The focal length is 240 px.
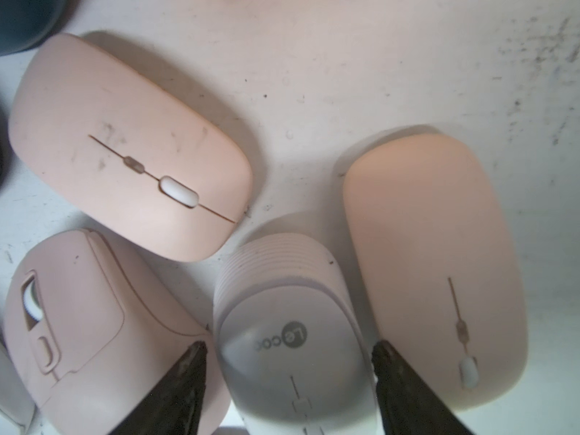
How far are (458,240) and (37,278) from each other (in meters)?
0.164

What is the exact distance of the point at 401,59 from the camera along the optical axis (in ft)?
0.350

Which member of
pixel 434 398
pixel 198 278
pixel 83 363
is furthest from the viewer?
pixel 198 278

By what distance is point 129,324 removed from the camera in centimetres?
9.2

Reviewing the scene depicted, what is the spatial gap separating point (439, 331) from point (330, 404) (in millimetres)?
48

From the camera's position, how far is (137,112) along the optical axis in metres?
0.092

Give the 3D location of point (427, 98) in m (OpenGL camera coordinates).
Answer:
(0.061, 0.050, -0.107)

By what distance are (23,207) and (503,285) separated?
215 mm

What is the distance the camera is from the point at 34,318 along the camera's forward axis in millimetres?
94

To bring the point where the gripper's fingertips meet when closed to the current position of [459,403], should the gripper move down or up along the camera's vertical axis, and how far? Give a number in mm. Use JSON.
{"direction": "down", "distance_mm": 20}

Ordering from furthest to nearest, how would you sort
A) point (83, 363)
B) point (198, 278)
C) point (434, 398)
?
point (198, 278)
point (83, 363)
point (434, 398)

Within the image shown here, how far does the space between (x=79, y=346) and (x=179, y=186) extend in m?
0.064

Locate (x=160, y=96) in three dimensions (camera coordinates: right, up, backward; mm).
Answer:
(-50, 43, -93)

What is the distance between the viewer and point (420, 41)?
106 mm

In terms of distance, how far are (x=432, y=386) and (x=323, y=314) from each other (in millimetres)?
53

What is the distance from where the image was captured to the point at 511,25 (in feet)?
0.339

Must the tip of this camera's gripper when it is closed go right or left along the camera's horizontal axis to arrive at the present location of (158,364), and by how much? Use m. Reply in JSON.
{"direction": "left", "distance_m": 0.050}

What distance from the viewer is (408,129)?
109mm

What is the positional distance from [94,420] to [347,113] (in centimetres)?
14.8

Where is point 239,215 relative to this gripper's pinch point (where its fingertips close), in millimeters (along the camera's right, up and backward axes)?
(-22, 51, -8)

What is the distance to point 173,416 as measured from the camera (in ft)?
0.231

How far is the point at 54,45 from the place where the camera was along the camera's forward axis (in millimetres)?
97

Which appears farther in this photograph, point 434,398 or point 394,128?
point 394,128

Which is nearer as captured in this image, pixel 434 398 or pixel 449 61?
pixel 434 398

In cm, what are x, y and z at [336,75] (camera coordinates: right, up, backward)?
(2.1, 5.9, -10.8)

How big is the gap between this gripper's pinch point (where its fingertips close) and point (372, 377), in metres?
0.033
